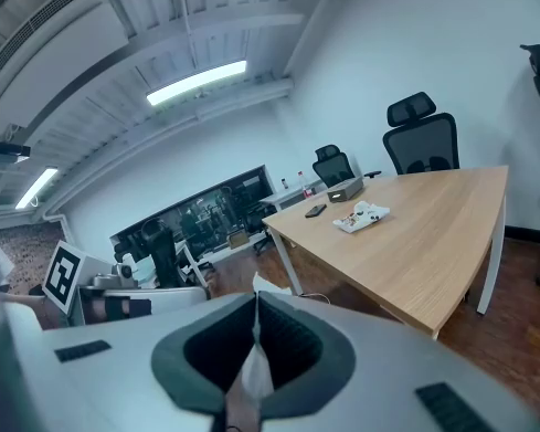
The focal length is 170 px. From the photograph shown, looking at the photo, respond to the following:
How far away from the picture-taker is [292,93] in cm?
255.3

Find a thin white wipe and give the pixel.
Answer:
(255, 368)

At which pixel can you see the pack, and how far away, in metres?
(359,217), 0.510 metres

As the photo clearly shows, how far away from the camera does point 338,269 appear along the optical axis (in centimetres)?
37.3

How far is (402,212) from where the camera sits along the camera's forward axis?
0.47 m

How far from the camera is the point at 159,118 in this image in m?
2.20

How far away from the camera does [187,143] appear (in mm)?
2691

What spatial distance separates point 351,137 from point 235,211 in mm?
2330

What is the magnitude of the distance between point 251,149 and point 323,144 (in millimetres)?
1299

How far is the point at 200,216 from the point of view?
3.06 metres

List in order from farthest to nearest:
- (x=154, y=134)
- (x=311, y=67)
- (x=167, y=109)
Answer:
(x=167, y=109) → (x=154, y=134) → (x=311, y=67)

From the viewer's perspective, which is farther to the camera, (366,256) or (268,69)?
(268,69)

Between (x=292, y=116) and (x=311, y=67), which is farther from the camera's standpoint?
(x=292, y=116)

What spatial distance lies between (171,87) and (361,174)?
2.54 m

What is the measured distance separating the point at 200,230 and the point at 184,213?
0.44 metres

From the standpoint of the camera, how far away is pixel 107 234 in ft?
8.39

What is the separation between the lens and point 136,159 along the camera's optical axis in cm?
250.9

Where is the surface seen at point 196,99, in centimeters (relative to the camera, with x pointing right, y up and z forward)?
(-126.1, 202.9, 237.6)

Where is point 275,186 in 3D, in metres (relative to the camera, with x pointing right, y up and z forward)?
(0.110, 0.579, 3.198)
